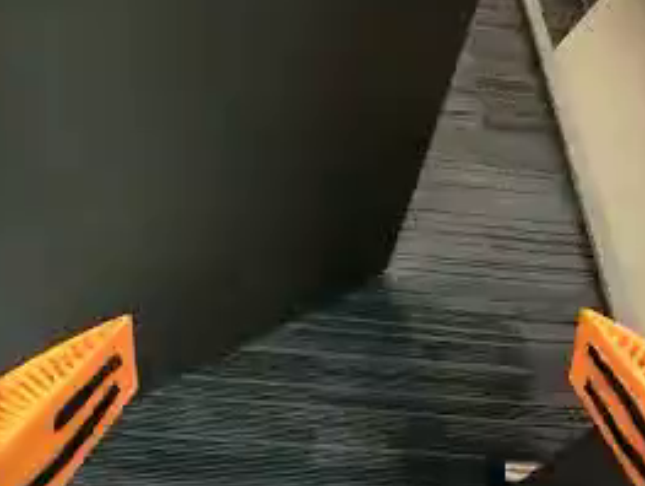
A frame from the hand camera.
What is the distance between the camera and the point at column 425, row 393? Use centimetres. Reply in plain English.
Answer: The depth is 112.1 cm.
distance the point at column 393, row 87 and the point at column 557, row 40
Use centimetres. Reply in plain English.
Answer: About 124.5 cm apart.
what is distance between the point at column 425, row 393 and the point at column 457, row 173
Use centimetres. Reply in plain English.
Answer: ~57.0 cm
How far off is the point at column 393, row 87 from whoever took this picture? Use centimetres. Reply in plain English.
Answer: 77.8 cm from the camera.
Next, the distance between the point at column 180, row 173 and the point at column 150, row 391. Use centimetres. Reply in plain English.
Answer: 52.4 cm
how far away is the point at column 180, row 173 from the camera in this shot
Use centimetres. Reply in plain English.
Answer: Roughly 68.3 cm.
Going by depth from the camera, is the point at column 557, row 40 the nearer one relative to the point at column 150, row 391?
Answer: no
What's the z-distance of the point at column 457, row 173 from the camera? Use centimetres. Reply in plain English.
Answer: Estimated at 143.5 cm.
